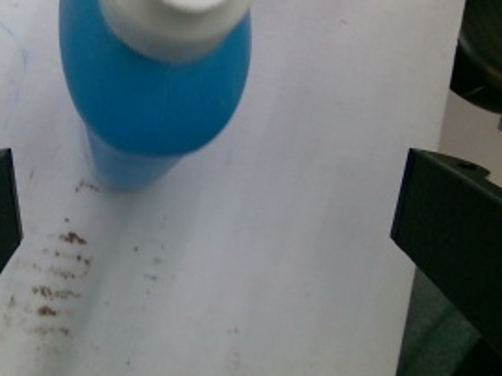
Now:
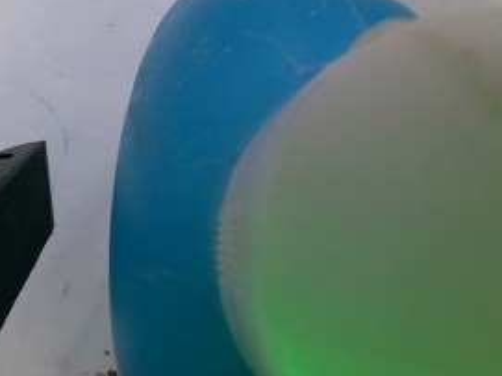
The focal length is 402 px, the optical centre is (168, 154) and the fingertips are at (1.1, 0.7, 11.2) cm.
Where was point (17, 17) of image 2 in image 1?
out of view
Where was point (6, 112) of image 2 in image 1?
out of view
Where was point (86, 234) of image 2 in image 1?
[45, 130]
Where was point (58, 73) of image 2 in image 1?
[14, 2]
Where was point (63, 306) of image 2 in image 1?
[31, 187]
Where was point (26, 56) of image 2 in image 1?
out of view
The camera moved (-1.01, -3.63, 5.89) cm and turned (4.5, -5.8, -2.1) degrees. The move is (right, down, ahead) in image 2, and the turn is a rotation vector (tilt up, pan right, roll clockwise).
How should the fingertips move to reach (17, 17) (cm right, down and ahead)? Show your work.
Same point in image 1: out of view, so can't triangulate
Depth: about 21.9 cm
Right of the camera = (x - centre x) * depth / focal length = (17 - 168) * 21.9 / 402 = -8.2 cm
Down from the camera = (y - centre y) * depth / focal length = (17 - 154) * 21.9 / 402 = -7.5 cm
From the fingertips = (right, down, depth) - fingertips = (-8.2, -7.5, 21.9) - (1.1, 0.7, 11.2) = (-9.3, -8.2, 10.7) cm
Would the fingertips close on that exact spot? no
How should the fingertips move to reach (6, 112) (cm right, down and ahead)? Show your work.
Same point in image 1: out of view, so can't triangulate
Depth: about 20.8 cm
Right of the camera = (x - centre x) * depth / focal length = (6 - 168) * 20.8 / 402 = -8.4 cm
Down from the camera = (y - centre y) * depth / focal length = (112 - 154) * 20.8 / 402 = -2.2 cm
From the fingertips = (right, down, depth) - fingertips = (-8.4, -2.2, 20.8) - (1.1, 0.7, 11.2) = (-9.5, -2.9, 9.6) cm
Would the fingertips close on that exact spot? no
